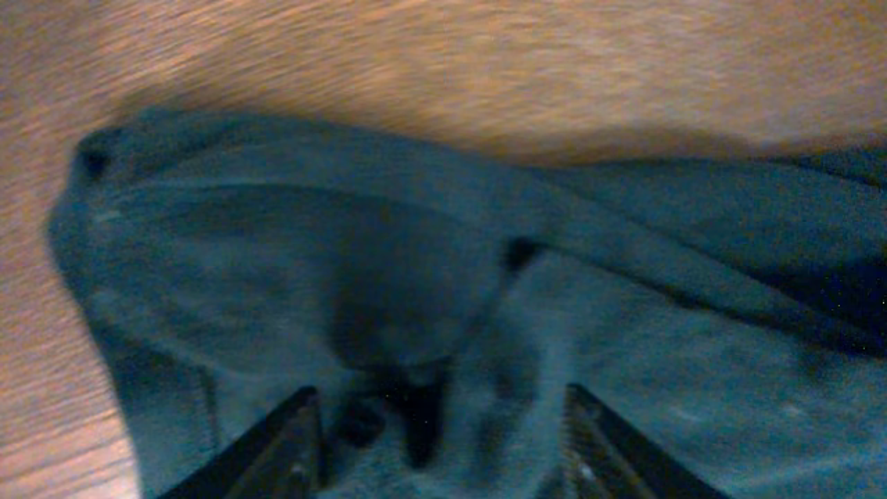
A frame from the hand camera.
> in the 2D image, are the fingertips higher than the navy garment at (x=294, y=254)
no
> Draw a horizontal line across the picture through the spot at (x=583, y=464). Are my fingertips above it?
yes
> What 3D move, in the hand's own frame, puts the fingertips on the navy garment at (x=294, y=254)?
left: 32 mm, up: 28 mm and forward: 17 mm
